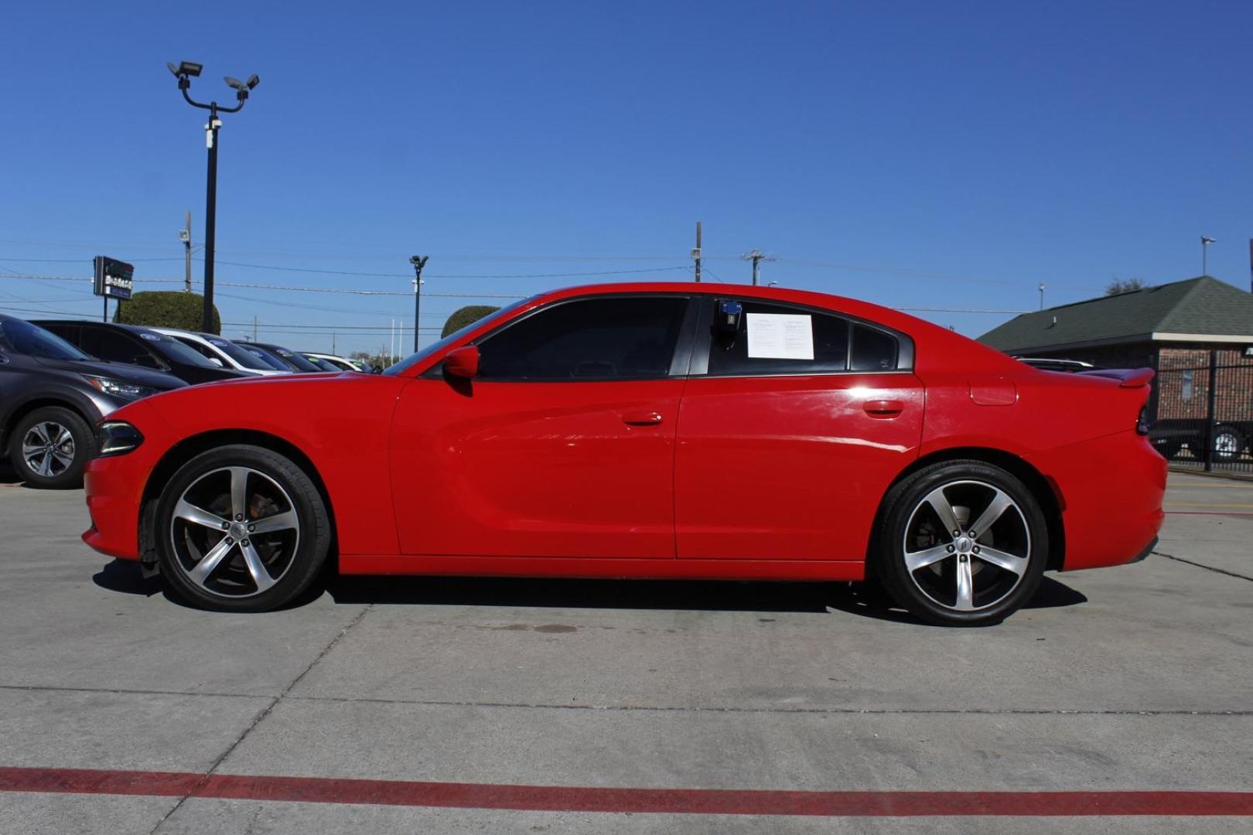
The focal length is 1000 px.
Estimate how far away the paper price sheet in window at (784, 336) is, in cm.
467.2
